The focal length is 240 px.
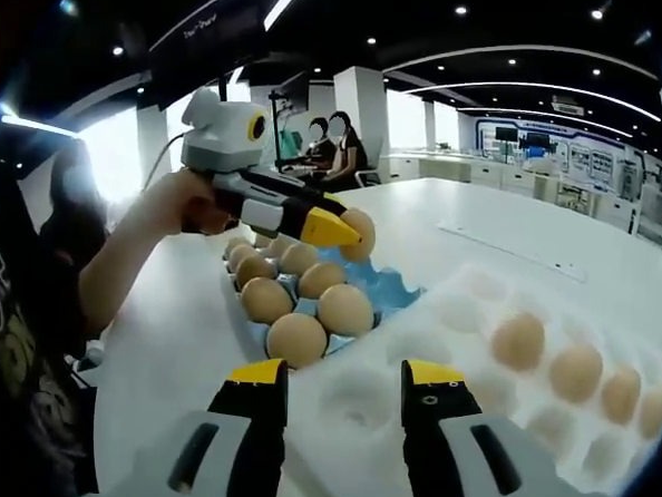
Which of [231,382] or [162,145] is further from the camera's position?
[162,145]

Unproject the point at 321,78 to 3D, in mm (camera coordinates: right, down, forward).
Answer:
(-249, -3544, 3969)

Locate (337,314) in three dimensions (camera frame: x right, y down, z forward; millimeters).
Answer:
(4, 46, 158)

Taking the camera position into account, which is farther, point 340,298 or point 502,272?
point 502,272

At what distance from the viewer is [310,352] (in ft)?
0.442

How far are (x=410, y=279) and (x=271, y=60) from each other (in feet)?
14.230

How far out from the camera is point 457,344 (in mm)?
127

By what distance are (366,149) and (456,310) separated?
2.141m

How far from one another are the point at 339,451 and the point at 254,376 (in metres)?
0.055

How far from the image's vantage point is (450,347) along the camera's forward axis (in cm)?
12.7

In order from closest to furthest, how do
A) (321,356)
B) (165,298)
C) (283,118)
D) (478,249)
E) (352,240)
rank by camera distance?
1. (321,356)
2. (352,240)
3. (165,298)
4. (478,249)
5. (283,118)

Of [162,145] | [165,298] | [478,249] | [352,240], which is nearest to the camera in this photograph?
[352,240]

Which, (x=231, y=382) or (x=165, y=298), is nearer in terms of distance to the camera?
(x=231, y=382)

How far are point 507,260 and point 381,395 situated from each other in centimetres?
28.7

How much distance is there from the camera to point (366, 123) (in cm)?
375.0

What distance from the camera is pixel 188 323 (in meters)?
0.219

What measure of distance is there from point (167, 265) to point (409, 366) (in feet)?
1.475

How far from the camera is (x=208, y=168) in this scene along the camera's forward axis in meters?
0.172

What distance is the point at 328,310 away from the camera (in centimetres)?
16.1

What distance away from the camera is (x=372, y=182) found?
2.000 m

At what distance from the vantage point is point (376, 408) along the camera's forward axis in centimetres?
9.9

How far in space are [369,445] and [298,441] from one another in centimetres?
3.5

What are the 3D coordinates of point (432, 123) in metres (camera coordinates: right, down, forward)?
(2.534, -3.201, 4.937)
